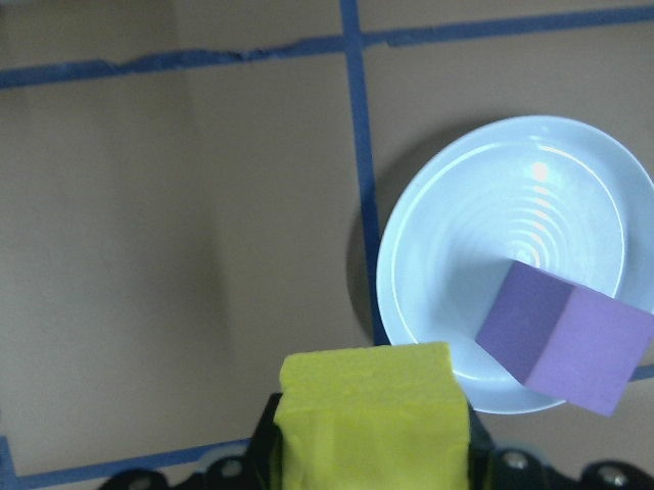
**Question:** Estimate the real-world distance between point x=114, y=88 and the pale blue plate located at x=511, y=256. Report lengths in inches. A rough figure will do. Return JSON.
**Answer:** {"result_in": 10}

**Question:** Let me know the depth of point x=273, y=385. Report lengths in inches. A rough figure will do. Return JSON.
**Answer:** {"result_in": 12}

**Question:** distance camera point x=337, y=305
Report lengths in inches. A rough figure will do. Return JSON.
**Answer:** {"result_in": 12}

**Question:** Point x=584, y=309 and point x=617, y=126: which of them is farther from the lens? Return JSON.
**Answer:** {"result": "point x=617, y=126"}

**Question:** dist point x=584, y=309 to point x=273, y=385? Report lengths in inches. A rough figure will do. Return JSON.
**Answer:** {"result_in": 7}

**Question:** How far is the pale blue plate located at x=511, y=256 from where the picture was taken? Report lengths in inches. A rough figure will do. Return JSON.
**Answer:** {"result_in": 12}

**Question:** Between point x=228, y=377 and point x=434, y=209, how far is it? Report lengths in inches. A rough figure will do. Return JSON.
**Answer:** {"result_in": 7}

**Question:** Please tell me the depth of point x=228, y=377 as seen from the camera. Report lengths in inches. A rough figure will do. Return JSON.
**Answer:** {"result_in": 12}

